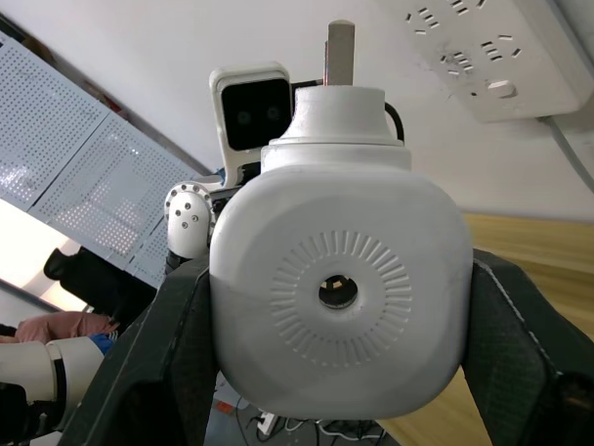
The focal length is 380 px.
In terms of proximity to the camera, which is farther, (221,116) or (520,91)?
(520,91)

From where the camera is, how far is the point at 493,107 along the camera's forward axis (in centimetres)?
31.5

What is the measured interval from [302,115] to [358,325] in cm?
5.0

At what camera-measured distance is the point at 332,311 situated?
0.083m

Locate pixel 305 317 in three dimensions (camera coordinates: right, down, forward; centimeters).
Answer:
(0.2, 2.0, 8.2)

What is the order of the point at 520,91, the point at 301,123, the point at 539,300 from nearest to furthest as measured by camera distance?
the point at 539,300, the point at 301,123, the point at 520,91

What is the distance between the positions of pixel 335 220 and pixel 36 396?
1.081 ft

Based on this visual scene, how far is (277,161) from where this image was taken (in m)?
0.090

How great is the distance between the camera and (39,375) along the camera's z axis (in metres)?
0.303

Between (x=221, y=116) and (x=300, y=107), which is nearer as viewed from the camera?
(x=300, y=107)

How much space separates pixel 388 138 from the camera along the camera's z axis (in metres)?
0.089

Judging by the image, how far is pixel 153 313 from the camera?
0.229ft

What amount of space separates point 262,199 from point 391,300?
1.36 inches

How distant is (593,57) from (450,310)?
0.894 ft

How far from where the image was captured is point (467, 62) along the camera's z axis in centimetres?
29.1

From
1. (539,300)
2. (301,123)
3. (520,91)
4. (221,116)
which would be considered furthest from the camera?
(520,91)

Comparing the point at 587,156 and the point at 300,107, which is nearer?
the point at 300,107

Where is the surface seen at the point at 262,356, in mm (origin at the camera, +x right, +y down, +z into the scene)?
(-7, 29, 82)

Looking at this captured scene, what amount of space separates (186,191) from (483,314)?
28.1 cm

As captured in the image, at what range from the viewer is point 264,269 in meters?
0.079

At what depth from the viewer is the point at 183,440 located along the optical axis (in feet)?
0.211

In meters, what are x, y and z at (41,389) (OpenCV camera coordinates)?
(-0.200, 0.130, 0.298)

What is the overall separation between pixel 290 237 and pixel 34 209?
1443 millimetres
